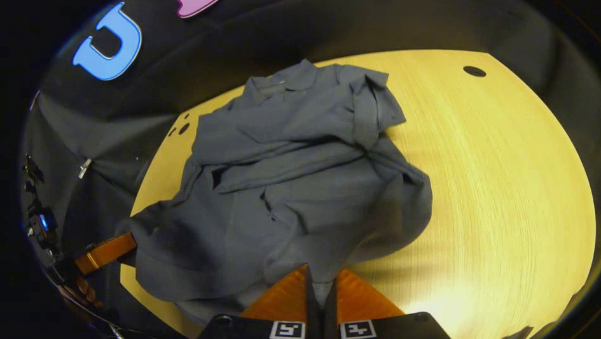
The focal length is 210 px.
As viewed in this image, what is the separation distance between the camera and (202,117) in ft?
1.48

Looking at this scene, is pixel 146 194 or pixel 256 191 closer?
pixel 256 191

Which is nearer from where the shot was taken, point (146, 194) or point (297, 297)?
point (297, 297)

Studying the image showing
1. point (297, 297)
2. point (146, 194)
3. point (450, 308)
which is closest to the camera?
point (297, 297)

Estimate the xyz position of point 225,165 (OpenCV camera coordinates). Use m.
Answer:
(-0.128, -0.008, 0.331)

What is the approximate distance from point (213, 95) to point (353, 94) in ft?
1.74

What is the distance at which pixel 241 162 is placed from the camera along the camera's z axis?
32.0 cm

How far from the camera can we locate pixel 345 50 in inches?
16.94

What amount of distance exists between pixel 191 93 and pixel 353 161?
2.025 feet

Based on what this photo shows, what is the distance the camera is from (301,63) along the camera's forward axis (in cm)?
47.3

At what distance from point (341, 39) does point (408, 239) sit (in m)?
0.48

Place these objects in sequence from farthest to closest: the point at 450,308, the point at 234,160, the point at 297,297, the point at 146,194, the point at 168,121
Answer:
the point at 168,121
the point at 146,194
the point at 234,160
the point at 450,308
the point at 297,297

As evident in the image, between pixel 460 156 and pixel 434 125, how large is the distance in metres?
0.07

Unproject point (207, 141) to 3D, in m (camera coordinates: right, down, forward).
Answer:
(-0.181, -0.062, 0.366)

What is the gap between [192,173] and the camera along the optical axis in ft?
1.24

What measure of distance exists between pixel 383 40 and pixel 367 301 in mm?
552

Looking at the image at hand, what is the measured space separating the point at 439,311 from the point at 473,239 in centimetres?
9.6

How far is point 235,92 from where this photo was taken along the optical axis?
58.7 cm

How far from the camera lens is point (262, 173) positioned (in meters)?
0.29

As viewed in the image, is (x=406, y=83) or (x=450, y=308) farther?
(x=406, y=83)

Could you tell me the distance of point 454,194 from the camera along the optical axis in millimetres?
188

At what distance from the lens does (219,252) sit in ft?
0.85

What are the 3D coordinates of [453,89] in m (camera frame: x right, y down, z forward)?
(0.277, -0.174, 0.272)
